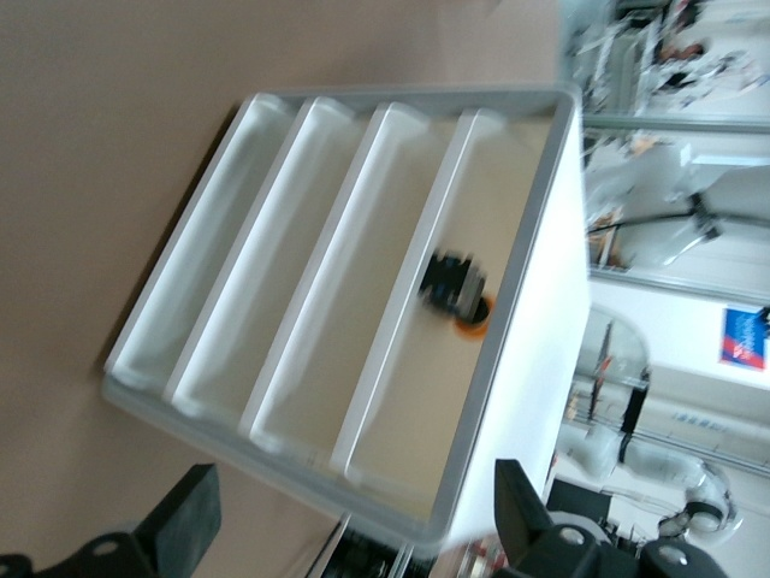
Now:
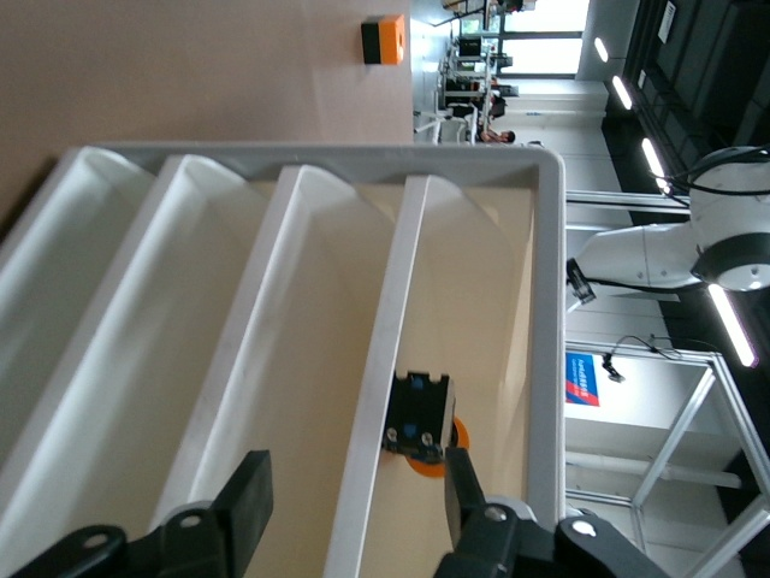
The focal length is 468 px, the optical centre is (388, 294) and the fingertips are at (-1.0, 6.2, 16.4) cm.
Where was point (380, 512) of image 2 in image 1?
[428, 355]
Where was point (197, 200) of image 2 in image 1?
[323, 131]
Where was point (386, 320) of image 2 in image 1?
[427, 217]
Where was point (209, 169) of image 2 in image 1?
[331, 107]
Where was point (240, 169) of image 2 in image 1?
[351, 106]
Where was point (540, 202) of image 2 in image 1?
[551, 133]
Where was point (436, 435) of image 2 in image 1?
[455, 298]
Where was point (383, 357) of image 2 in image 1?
[421, 240]
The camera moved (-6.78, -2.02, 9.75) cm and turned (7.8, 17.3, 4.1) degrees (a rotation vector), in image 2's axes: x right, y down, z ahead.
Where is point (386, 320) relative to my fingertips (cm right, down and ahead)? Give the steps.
Same point in image 1: (427, 217)
Lens distortion: small
With the camera's turn undone = (427, 217) rotated by (-7.8, -17.3, -4.1) degrees = (281, 283)
Disparity in x = 281 - 386 = -105 px
Pixels from centre = 281 - 388 = -107 px
Depth = (focal length * move right - pixels from centre * move ahead) / disparity = (468 * (-6.78) - (-107) * 9.75) / (-105) = (-3173.04 - (-1043.25)) / (-105) = -2129.79 / (-105) = 20.3 cm
Right of the camera = (x - centre x) * depth / focal length = (386 - 388) * 20.3 / 468 = -0.1 cm
Down from the camera = (y - centre y) * depth / focal length = (320 - 294) * 20.3 / 468 = 1.1 cm
From the fingertips = (right, down, depth) - fingertips = (-0.1, 1.1, 20.3) - (-1.0, 6.2, 16.4) = (0.9, -5.1, 3.9) cm
If I closed now, would that point be between the fingertips? no
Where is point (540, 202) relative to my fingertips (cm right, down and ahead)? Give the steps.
Same point in image 1: (551, 133)
Lens distortion: small
With the camera's turn undone = (551, 133) rotated by (-7.8, -17.3, -4.1) degrees = (392, 203)
Disparity in x = 392 - 540 = -148 px
Pixels from centre = 392 - 388 = 4 px
Depth = (focal length * move right - pixels from centre * move ahead) / disparity = (468 * (-6.78) - 4 * 9.75) / (-148) = (-3173.04 - 39) / (-148) = -3212.04 / (-148) = 21.7 cm
Right of the camera = (x - centre x) * depth / focal length = (540 - 388) * 21.7 / 468 = 7.0 cm
Down from the camera = (y - centre y) * depth / focal length = (202 - 294) * 21.7 / 468 = -4.3 cm
From the fingertips = (right, down, depth) - fingertips = (7.0, -4.3, 21.7) - (-1.0, 6.2, 16.4) = (8.0, -10.5, 5.3) cm
If I closed now, would that point be between the fingertips? no
